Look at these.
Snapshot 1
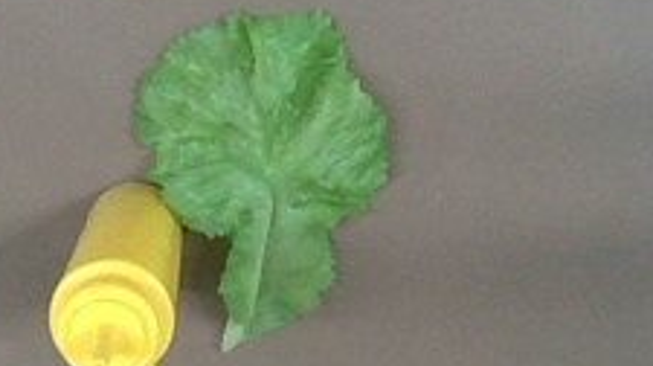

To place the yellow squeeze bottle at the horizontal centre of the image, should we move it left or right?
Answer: right
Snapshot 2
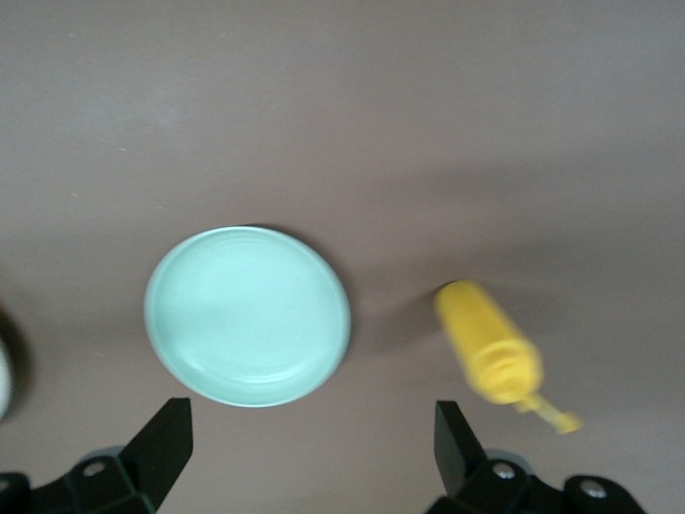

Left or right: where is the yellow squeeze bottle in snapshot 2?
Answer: right
